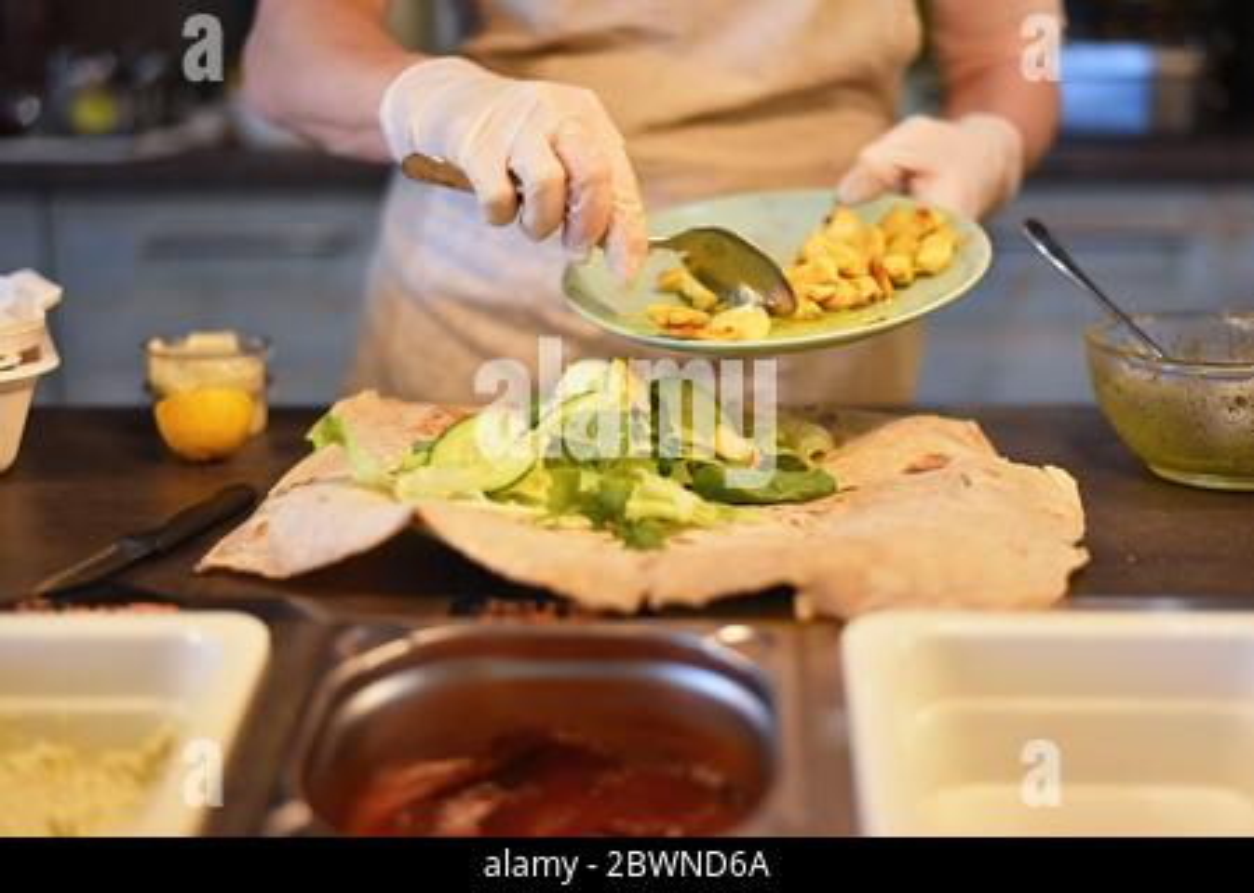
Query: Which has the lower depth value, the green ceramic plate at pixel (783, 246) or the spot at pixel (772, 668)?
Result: The spot at pixel (772, 668).
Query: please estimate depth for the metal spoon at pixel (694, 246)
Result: 1.54 m.
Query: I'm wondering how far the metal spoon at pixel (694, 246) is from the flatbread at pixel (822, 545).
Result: 0.30 m.
